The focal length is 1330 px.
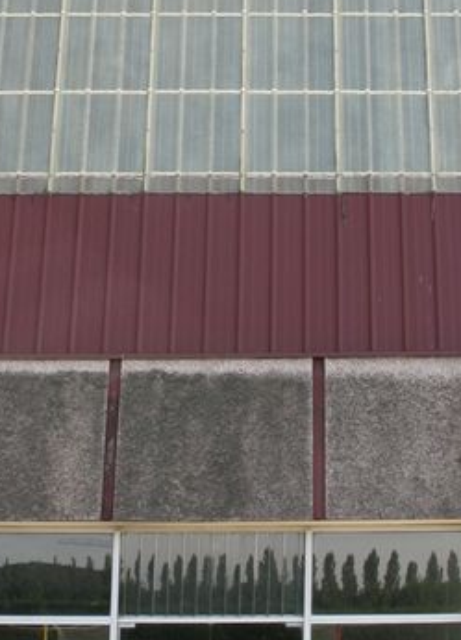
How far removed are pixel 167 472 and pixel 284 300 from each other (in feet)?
6.77

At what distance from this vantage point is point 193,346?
13153 mm

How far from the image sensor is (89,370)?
43.1 feet

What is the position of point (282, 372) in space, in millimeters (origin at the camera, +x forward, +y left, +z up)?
(13120, -506, -516)

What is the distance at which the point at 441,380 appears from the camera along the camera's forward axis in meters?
13.2

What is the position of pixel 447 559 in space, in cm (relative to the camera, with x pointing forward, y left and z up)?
(1317, -210, -233)

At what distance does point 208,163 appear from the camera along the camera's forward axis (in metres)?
13.8

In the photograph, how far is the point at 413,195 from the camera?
13764 mm

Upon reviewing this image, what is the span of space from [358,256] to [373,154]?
1.17 metres

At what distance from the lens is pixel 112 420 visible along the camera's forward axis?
513 inches

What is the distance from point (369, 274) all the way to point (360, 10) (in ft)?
10.3

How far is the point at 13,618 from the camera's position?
42.2 feet

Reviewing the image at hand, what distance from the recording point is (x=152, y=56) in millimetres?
14277

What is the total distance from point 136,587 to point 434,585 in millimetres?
2887

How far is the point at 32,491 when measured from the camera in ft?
42.1

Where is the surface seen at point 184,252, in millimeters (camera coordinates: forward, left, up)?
(13484, 471, 687)

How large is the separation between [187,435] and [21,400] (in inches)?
66.1

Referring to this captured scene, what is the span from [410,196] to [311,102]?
4.88 feet
